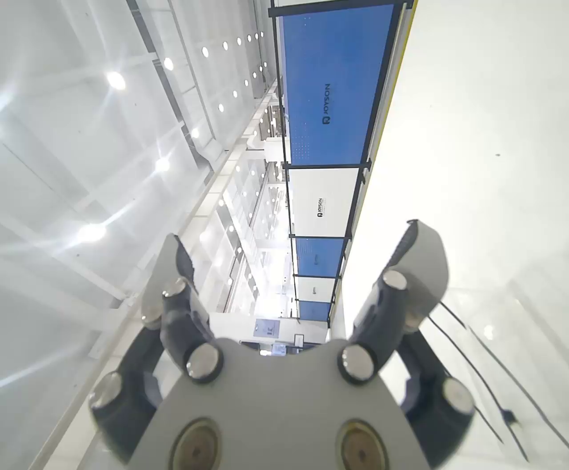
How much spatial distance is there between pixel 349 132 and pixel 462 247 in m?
2.285

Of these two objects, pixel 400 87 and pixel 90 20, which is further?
pixel 90 20

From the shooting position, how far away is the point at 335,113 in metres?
2.084

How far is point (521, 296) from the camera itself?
148 millimetres

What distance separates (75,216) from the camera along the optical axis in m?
2.965

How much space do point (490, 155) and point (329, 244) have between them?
3.179m

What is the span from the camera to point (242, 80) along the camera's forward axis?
6.356m

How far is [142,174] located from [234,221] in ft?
8.487

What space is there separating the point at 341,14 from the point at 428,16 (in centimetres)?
197.6

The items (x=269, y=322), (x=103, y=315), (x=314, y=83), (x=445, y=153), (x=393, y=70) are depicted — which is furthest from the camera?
(x=269, y=322)

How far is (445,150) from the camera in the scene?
0.766 ft

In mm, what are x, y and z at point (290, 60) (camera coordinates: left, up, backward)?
(-24, 1520, -1859)

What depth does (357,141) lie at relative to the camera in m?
2.242

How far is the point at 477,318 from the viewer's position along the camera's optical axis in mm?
185

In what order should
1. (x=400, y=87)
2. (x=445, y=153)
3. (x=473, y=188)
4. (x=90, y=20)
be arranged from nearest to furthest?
1. (x=473, y=188)
2. (x=445, y=153)
3. (x=400, y=87)
4. (x=90, y=20)

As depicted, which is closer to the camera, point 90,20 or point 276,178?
point 90,20

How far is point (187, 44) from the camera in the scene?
451.8cm

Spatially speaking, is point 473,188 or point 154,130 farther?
point 154,130

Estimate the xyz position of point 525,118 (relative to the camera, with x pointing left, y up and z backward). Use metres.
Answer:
(-0.175, 0.078, -0.147)

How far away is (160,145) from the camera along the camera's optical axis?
412.7cm

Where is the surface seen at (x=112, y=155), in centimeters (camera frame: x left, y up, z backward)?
(295.2, 114.9, -332.6)

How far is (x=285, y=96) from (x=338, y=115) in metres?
0.584

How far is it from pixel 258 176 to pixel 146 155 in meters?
3.332
